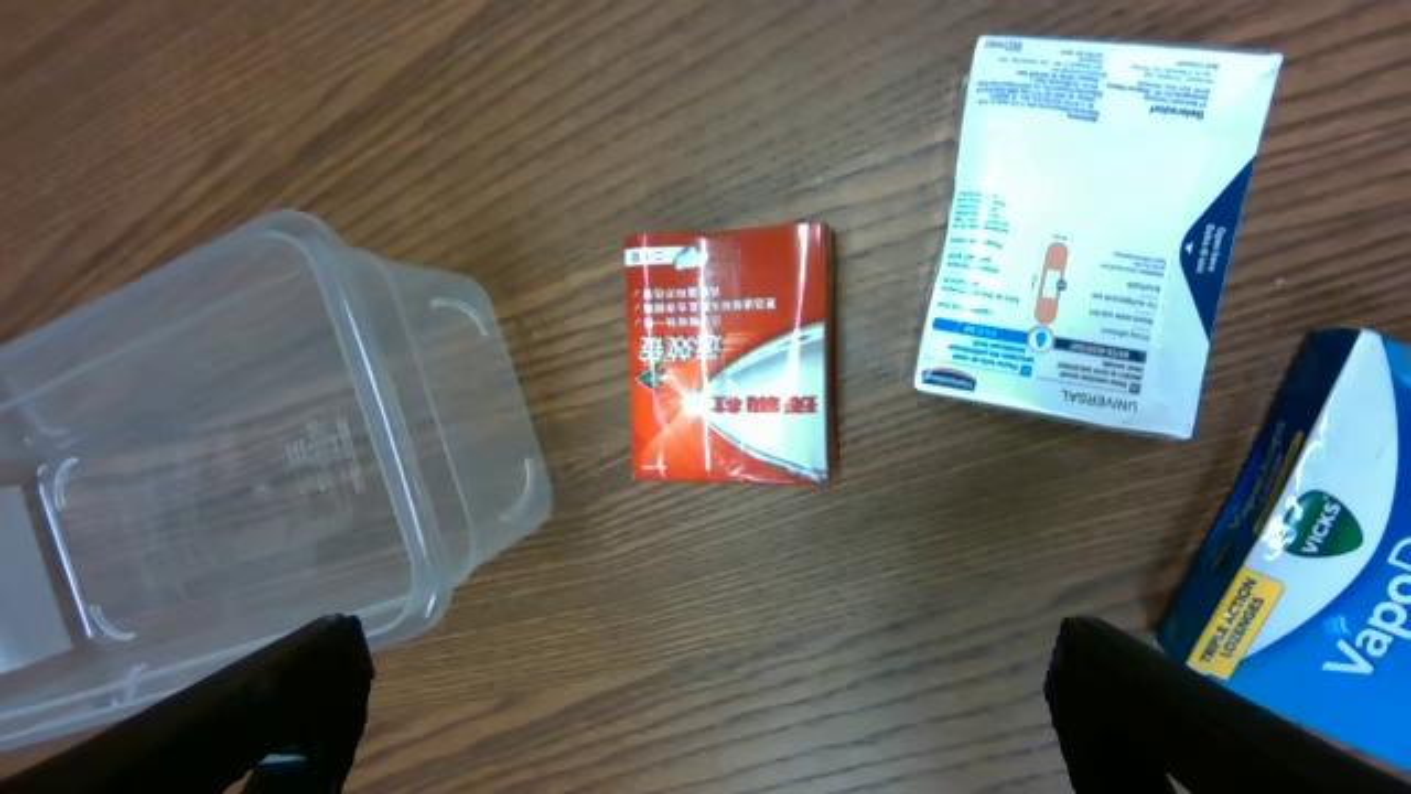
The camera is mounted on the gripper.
Find the true width of the red box. In meters, please. Leave out the unit.
0.070
Tell me the distance from the camera to the red box. In meters, please. Leave out the unit.
0.243
